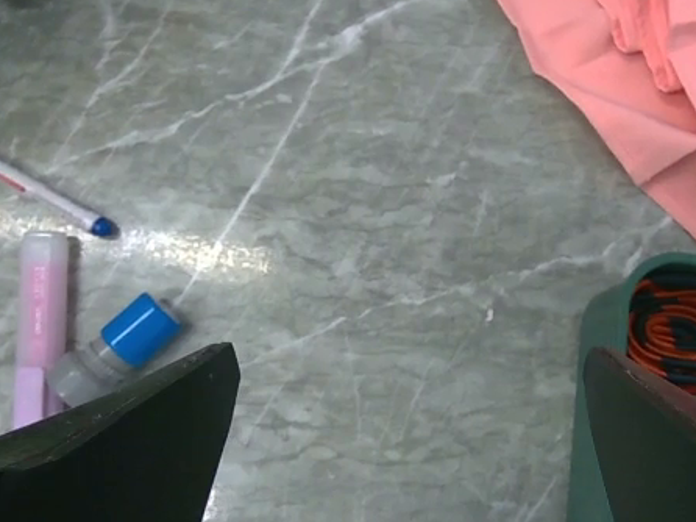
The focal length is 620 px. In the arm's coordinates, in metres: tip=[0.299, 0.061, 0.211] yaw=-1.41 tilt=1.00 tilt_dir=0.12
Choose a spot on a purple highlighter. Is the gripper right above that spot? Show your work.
Purple highlighter: pixel (44, 247)
Spot straight below the gripper: (401, 359)
Error right in the image ≈ -0.195 m
Error up in the image ≈ 0.060 m
Image right, in the arm's axes = (cos(yaw), sin(yaw)) = (cos(-1.41), sin(-1.41)) = (0.160, -0.987)
Image up, in the arm's axes = (-sin(yaw), cos(yaw)) = (0.987, 0.160)
Move = error right × image right + error up × image up = -0.195 × (0.160, -0.987) + 0.060 × (0.987, 0.160) = (0.028, 0.202) m
Goal = tip + move = (0.299, 0.061) + (0.028, 0.202) = (0.327, 0.263) m
Distance to move = √(0.028² + 0.202²) = 0.204 m
Lined up (within 0.02 m)? 0.204 ≥ 0.02, so no
